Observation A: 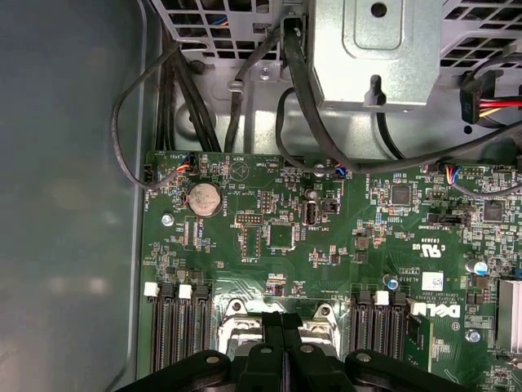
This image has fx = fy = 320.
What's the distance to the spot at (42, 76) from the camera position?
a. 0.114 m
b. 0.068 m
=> a. 0.114 m
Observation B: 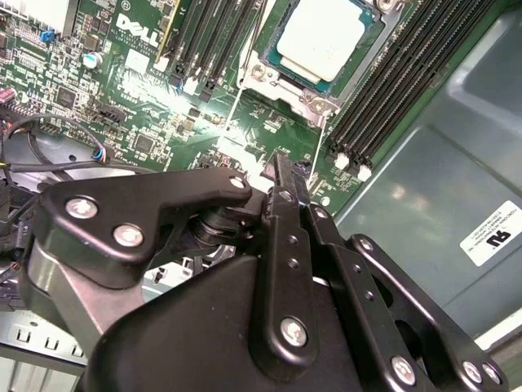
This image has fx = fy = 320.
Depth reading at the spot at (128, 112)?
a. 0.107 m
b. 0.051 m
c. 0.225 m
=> c. 0.225 m
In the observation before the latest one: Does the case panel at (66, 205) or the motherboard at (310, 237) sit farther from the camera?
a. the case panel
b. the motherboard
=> b. the motherboard
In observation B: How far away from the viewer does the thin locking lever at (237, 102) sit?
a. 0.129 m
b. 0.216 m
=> b. 0.216 m
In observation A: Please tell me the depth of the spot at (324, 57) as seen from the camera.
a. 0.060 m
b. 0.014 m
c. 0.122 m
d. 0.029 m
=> c. 0.122 m
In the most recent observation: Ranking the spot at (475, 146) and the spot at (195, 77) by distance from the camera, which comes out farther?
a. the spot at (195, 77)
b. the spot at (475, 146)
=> a. the spot at (195, 77)
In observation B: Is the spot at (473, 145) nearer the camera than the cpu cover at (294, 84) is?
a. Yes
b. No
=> a. Yes
